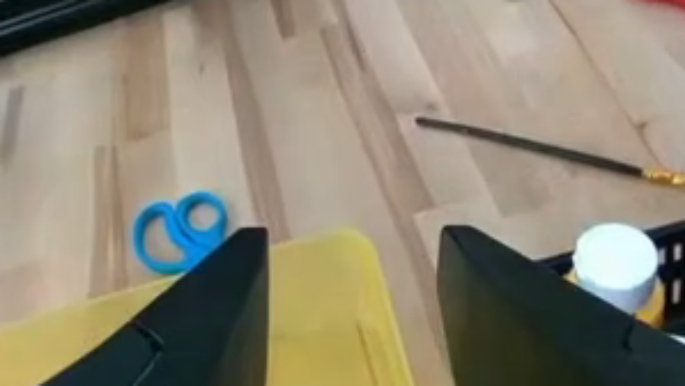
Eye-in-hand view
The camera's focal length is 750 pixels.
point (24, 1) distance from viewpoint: 615 millimeters
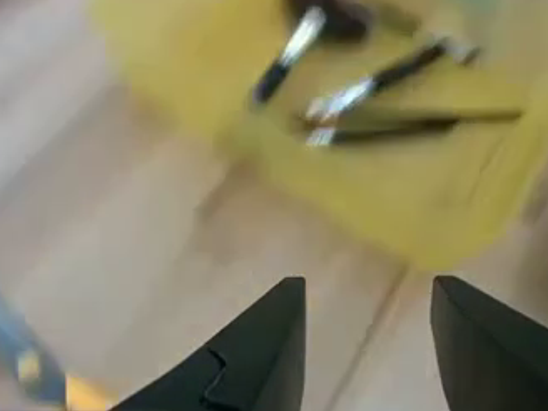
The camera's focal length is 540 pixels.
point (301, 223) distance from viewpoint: 317 millimeters
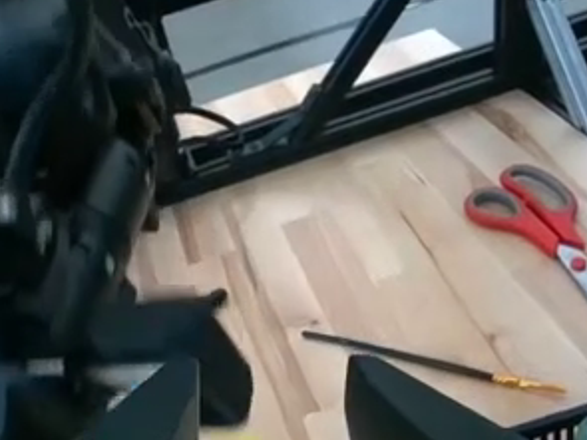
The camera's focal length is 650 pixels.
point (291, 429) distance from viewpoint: 405 millimeters
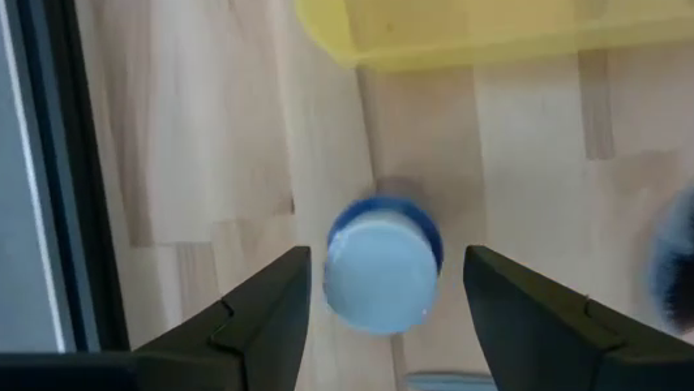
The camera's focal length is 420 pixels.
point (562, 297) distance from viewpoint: 75 millimeters
